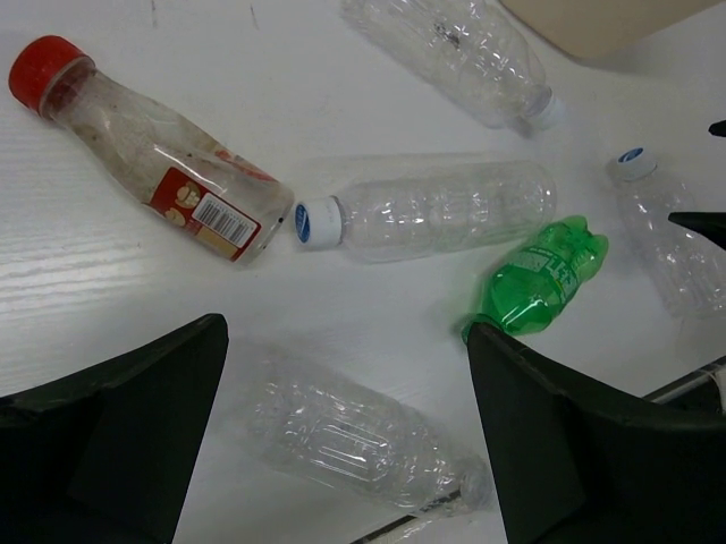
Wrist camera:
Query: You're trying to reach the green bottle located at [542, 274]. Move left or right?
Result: right
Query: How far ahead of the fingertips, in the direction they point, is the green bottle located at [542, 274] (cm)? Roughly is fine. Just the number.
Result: 14
